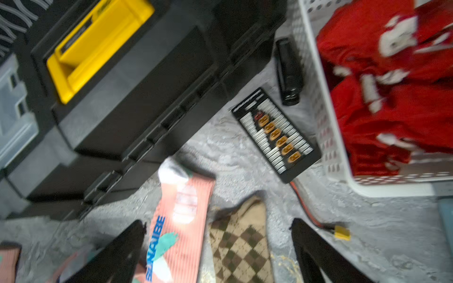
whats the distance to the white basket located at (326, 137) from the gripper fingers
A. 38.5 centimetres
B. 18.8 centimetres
B.
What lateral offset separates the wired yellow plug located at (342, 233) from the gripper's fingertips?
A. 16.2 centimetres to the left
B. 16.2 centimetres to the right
B.
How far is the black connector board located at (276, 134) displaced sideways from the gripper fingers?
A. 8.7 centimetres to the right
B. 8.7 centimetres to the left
A.
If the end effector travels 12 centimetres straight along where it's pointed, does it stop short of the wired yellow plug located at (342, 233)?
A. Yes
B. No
B.
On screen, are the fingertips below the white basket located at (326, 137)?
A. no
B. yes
B.
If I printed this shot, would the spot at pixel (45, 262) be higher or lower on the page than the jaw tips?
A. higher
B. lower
B.
